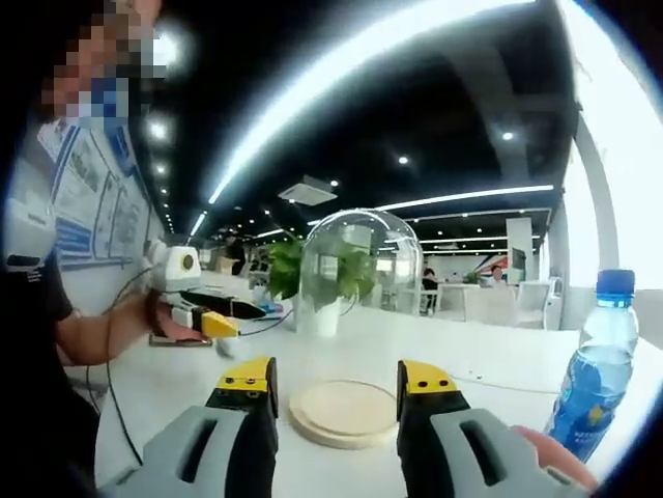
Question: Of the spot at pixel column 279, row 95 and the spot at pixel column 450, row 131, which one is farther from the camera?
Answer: The spot at pixel column 450, row 131.

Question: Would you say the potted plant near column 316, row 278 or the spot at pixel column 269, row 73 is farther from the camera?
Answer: The spot at pixel column 269, row 73.

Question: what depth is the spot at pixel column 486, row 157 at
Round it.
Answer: 2.5 m.

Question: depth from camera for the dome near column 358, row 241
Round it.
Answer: 0.2 m.

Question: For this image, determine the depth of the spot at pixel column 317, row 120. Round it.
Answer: 2.4 m.

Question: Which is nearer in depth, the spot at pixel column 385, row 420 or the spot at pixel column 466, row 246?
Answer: The spot at pixel column 385, row 420.

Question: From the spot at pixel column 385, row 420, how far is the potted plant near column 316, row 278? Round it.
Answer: 0.2 m.

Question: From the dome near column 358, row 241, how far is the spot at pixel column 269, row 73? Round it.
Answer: 2.4 m.

